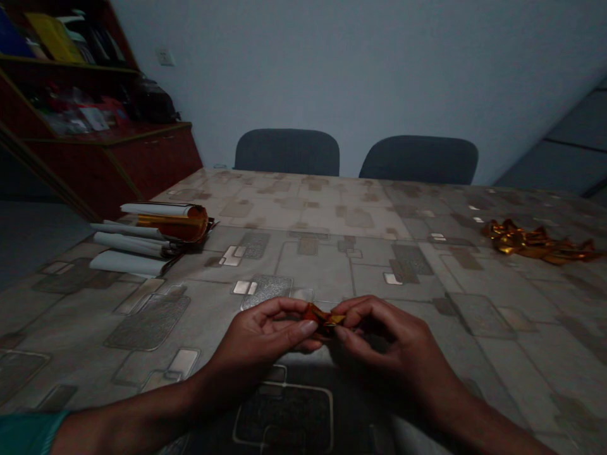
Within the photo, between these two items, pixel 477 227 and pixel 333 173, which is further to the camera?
pixel 333 173

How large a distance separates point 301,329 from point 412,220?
0.433 meters

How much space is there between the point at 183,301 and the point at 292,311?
16.7 cm

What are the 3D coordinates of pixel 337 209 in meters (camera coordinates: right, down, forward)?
(0.089, -0.063, 0.521)

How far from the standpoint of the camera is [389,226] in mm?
469

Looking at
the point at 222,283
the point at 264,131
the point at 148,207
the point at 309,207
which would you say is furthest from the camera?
the point at 264,131

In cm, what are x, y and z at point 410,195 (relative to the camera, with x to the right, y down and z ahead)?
(33.2, -13.5, 62.6)

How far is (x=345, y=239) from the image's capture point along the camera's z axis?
421 millimetres

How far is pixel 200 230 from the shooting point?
15.09 inches

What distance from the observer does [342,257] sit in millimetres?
373

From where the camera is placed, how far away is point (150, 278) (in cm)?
30.9

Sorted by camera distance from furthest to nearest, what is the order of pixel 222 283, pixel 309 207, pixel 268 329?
pixel 309 207, pixel 222 283, pixel 268 329

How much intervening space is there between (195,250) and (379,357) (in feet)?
1.106

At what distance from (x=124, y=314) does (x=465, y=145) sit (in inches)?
42.31

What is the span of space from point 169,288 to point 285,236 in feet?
0.742

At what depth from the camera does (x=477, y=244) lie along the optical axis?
1.422 ft

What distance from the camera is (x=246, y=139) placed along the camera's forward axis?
742mm

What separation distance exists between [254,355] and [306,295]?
0.133 metres

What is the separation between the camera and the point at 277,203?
53.0cm

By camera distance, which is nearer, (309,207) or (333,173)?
(309,207)

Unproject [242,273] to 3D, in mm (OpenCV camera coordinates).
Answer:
(-101, 100, 327)

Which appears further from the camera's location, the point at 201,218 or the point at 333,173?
the point at 333,173

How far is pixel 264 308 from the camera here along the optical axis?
0.214m
